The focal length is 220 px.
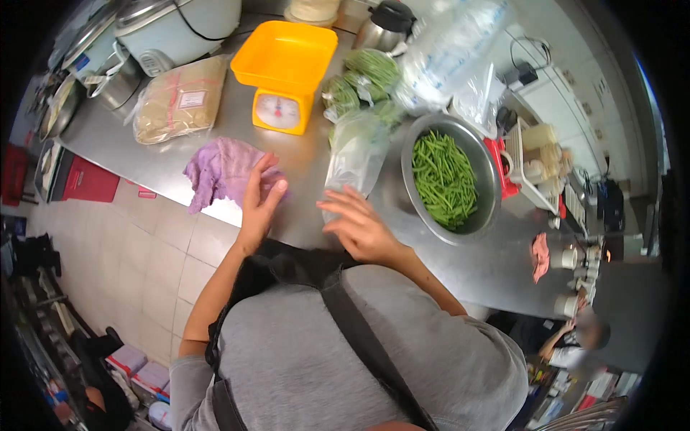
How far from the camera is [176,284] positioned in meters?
1.051

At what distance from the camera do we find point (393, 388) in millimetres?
134

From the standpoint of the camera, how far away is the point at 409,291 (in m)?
0.235

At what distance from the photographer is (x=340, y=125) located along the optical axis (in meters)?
0.359

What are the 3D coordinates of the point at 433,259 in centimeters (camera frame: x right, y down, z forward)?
(23.7, 8.7, 51.0)

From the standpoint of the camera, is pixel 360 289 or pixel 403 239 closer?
pixel 360 289

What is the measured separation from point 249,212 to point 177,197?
238 mm

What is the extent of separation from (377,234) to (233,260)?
231 mm

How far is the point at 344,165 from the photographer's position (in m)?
0.366

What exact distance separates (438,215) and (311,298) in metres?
0.357

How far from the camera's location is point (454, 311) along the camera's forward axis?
0.338m

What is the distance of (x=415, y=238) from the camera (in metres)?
0.503

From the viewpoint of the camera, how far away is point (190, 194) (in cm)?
39.5

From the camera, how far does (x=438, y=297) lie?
1.116ft

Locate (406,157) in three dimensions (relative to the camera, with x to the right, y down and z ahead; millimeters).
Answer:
(130, -129, 397)

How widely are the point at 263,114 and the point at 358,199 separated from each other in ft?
0.885

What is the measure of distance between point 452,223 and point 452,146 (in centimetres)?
19.2

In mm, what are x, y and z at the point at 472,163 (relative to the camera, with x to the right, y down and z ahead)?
(362, -165, 502)

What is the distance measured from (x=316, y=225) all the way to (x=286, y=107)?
0.812 feet
